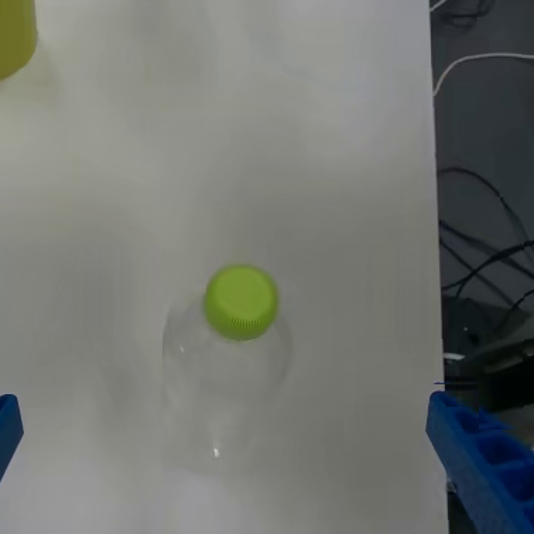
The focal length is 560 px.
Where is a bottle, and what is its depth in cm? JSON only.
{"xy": [222, 366], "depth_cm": 24.5}
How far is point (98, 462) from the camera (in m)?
0.39
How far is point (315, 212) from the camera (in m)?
0.52
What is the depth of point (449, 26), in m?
2.01
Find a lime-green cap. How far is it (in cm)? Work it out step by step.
Position in the image: (238, 303)
Endpoints: (204, 303), (277, 303)
Apparent span = 277 - 204 = 73 px
True span ≈ 3.1 cm
Distance from the camera = focal length * true span / apparent span = 560 * 3.1 / 73 = 23.8 cm
